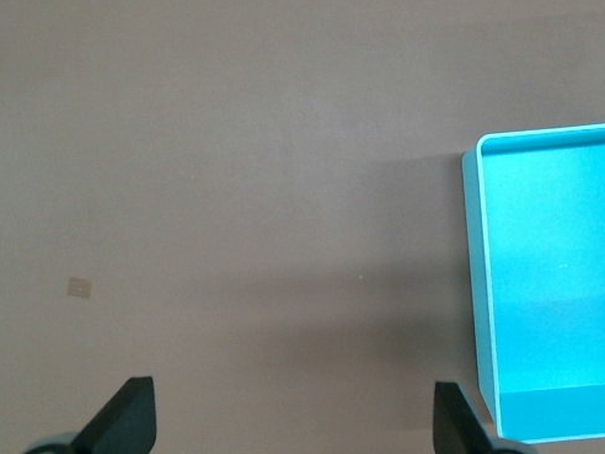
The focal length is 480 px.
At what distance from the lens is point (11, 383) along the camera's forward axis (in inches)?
24.60

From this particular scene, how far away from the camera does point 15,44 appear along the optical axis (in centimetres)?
59.7

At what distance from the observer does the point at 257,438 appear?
602 mm

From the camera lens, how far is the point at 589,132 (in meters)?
0.476

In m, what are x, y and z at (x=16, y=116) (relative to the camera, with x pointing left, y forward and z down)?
(0.353, 0.603, -0.137)

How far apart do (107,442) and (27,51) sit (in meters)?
0.618

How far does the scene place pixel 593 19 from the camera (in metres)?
0.534

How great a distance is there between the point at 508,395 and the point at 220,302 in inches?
14.63

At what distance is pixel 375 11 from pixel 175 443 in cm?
58.7

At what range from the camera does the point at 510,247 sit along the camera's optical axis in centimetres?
55.9

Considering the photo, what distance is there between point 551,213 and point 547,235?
0.027 meters

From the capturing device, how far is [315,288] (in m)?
0.584

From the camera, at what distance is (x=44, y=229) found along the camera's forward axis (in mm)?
609

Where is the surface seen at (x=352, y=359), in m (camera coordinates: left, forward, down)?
(-0.062, 0.585, 0.163)

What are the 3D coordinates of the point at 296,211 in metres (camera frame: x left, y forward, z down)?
(0.006, 0.580, -0.020)

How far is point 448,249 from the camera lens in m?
0.566

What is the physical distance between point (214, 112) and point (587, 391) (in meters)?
0.562

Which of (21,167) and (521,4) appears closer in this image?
(521,4)

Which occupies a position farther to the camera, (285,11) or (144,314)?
(144,314)

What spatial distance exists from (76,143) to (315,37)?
32.0 cm
